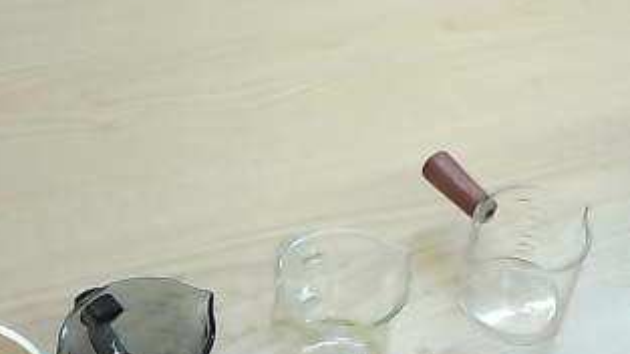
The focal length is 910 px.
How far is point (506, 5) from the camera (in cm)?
70.9
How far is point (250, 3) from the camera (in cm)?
65.8
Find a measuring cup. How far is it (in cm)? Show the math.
Pixel: (530, 234)
Edge pixels: (468, 240), (574, 282)
Span in the image = sqrt((574 - 468)^2 + (282 - 240)^2) = 114 px
Physical span ≈ 6.4 cm
Depth = focal length * physical span / span in the image = 910 * 6.4 / 114 = 51.1 cm
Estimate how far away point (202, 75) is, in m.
0.59
